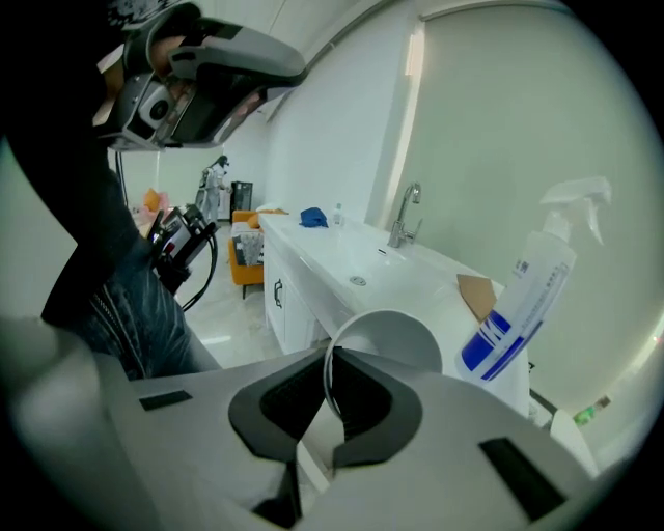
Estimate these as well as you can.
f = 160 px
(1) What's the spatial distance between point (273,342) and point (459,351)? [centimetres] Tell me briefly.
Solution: It comes to 103.7 centimetres.
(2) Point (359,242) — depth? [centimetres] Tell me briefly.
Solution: Depth: 66.9 centimetres.
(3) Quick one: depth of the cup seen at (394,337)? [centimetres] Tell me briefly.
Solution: It's 11.9 centimetres away.
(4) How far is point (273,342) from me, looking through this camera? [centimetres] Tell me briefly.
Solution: Around 95.4 centimetres.
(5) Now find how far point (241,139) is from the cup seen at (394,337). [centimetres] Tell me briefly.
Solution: 467.9 centimetres or so.
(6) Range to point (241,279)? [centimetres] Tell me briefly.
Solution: About 117.3 centimetres from the camera.
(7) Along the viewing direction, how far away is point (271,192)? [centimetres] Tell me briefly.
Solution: Its depth is about 246.6 centimetres.
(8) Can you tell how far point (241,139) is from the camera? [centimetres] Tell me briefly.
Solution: The depth is 271.9 centimetres.
